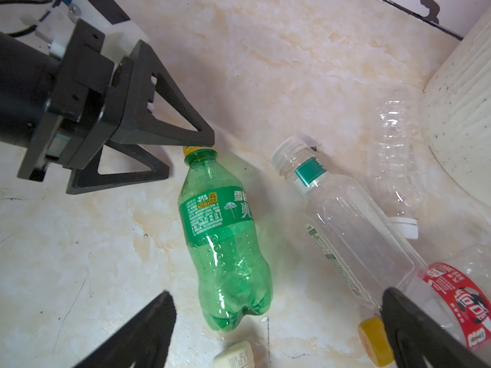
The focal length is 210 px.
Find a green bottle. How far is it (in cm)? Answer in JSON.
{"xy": [222, 235], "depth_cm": 16.8}
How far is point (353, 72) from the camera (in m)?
0.306
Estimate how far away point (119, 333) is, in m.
0.070
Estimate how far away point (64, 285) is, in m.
0.204
